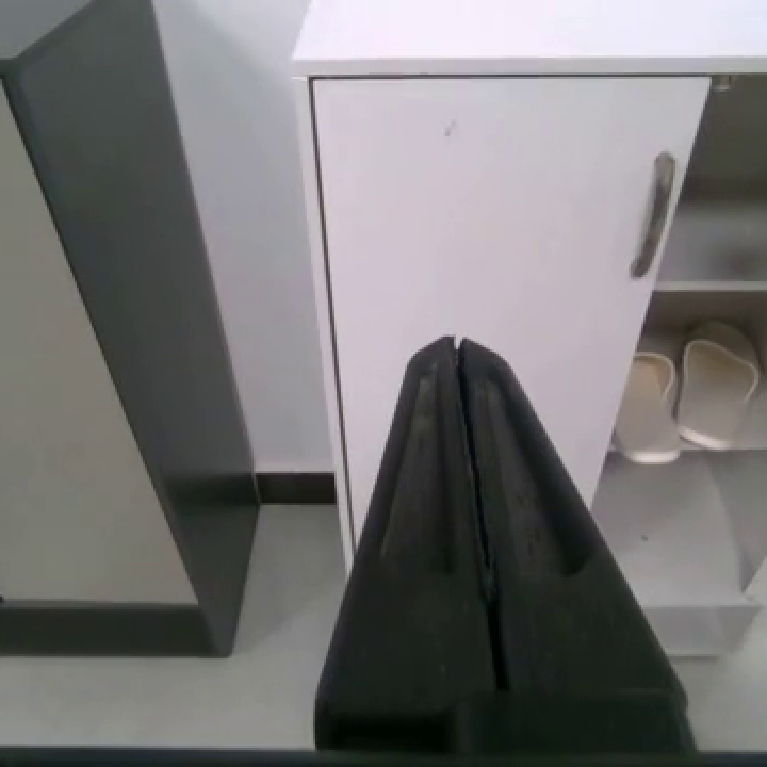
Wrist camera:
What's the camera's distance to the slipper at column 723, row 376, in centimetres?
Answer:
78.5
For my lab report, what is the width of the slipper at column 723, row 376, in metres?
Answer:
0.079
